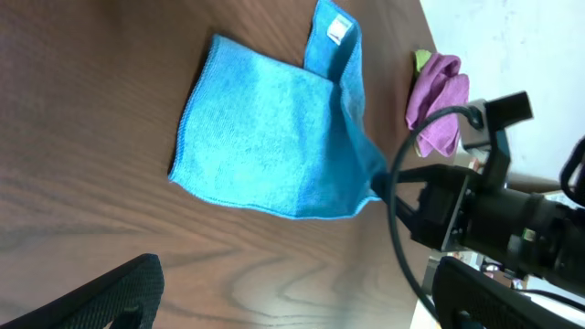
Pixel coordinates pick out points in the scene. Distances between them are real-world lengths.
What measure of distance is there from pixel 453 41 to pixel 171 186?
72.5 centimetres

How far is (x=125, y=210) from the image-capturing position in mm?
227

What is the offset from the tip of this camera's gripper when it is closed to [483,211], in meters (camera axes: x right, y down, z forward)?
(0.136, 0.000, 0.116)

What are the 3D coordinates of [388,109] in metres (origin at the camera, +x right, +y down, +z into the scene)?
(0.171, -0.103, 0.545)

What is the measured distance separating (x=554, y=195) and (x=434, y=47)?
1111 millimetres

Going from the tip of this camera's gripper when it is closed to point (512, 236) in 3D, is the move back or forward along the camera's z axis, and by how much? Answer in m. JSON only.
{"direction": "forward", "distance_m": 0.099}

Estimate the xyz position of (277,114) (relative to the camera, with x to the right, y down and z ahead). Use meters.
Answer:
(-0.019, -0.055, 0.321)

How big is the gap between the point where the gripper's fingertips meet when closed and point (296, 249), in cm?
31.9

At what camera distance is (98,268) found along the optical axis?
0.717 feet

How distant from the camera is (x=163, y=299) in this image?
0.263 metres

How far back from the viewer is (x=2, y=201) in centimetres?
17.3

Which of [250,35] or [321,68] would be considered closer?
[250,35]

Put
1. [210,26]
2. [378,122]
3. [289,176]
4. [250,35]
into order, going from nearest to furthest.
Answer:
1. [210,26]
2. [250,35]
3. [289,176]
4. [378,122]

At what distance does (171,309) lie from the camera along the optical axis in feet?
0.891

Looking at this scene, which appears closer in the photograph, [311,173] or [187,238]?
[187,238]

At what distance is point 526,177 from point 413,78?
109.5 centimetres

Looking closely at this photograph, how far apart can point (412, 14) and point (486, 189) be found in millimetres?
469

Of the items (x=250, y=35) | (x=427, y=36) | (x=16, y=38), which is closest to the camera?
(x=16, y=38)

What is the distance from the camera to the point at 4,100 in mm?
166

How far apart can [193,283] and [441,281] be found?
25.4 centimetres

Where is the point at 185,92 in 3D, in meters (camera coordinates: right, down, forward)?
(-0.092, -0.061, 0.248)

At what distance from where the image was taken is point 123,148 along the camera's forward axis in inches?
8.60

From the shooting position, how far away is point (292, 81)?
1.061 ft

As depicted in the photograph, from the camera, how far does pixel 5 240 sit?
17.7 cm

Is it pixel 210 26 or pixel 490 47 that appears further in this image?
pixel 490 47

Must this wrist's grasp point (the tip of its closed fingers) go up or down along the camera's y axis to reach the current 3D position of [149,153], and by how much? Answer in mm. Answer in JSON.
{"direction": "up", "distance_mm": 43}

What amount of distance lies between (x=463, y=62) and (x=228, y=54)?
28.12 inches
